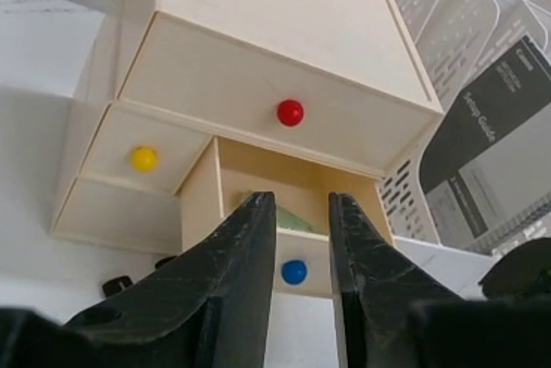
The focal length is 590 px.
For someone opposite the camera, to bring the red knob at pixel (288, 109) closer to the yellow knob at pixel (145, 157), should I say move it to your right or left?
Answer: right
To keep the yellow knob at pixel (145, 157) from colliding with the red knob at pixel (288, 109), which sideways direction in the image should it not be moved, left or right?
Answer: right
